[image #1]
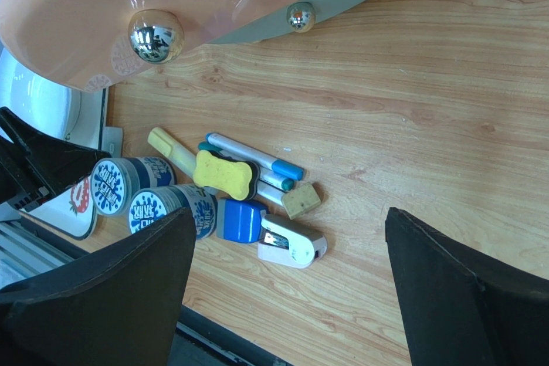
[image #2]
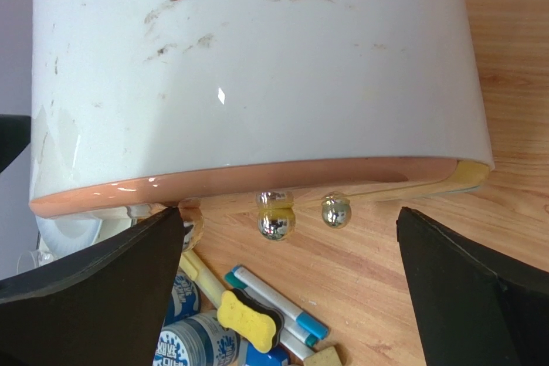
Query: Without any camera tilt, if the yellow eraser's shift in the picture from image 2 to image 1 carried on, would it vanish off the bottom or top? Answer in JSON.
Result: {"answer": "top"}
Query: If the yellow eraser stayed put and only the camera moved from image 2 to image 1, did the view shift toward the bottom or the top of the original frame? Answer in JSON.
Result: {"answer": "the bottom"}
